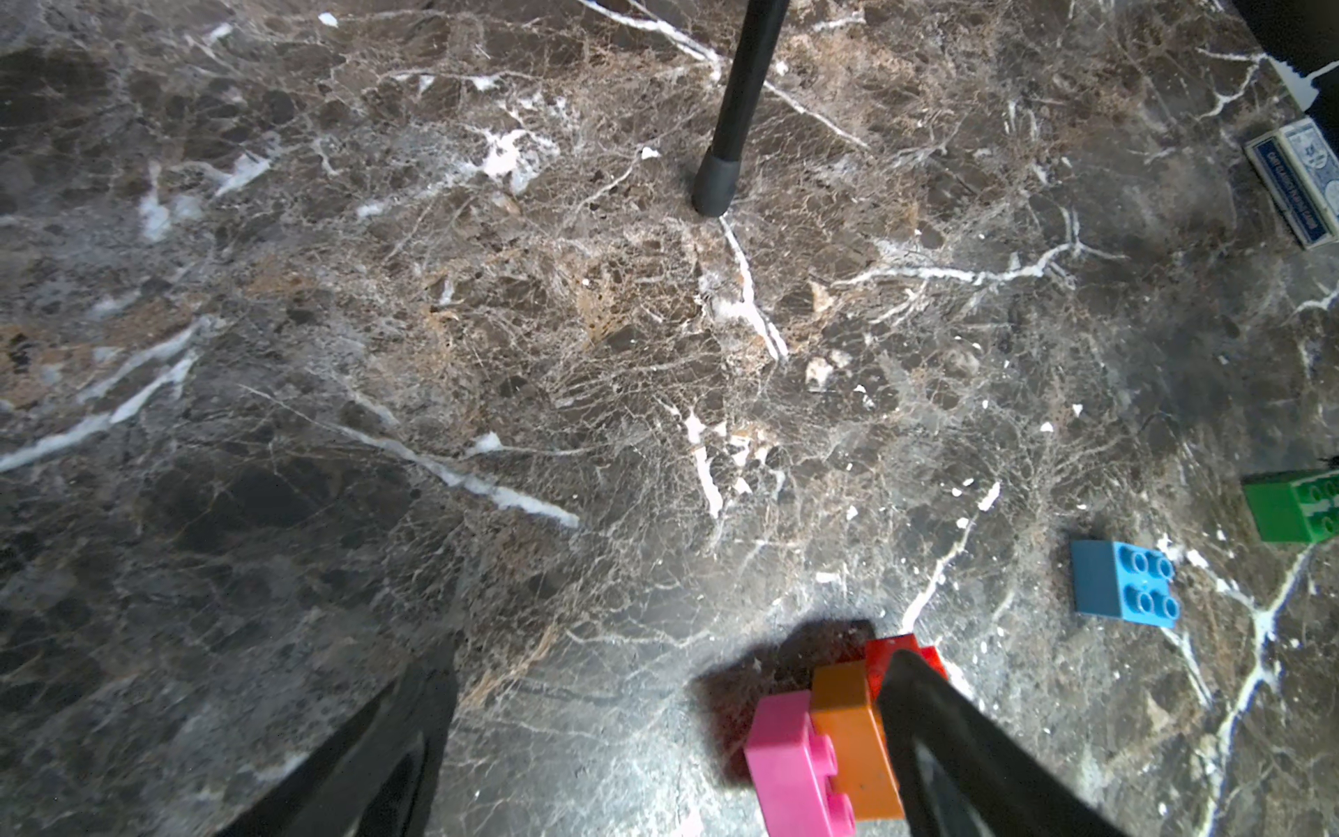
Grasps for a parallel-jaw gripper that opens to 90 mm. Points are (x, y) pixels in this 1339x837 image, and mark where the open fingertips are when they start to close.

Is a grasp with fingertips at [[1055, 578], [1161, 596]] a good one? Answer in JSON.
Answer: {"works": true}

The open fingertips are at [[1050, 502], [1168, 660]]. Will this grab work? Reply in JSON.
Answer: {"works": true}

